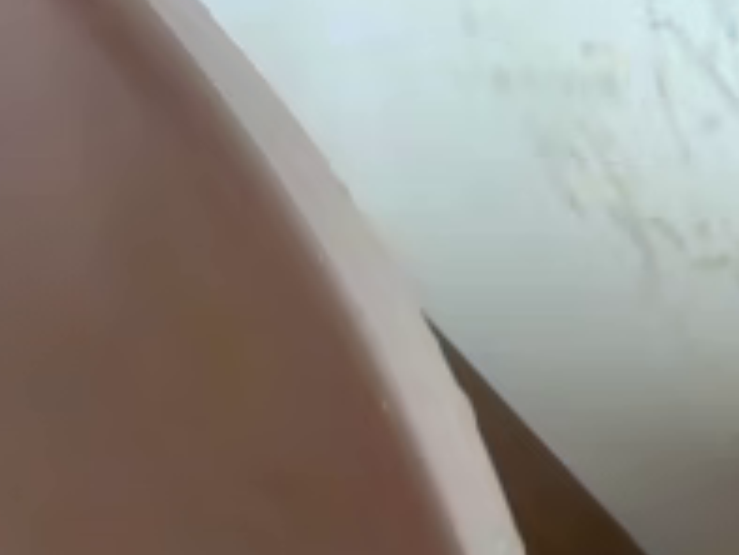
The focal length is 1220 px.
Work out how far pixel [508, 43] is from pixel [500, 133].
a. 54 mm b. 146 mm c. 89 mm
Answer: a
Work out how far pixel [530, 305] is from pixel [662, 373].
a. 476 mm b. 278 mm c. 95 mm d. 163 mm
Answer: c
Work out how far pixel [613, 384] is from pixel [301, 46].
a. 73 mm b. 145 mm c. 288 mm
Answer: c
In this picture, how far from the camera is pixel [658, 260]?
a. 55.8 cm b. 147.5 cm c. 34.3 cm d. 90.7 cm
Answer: a
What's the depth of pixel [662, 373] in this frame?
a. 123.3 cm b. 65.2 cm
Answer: b
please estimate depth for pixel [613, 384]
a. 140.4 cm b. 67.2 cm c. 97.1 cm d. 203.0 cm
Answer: b
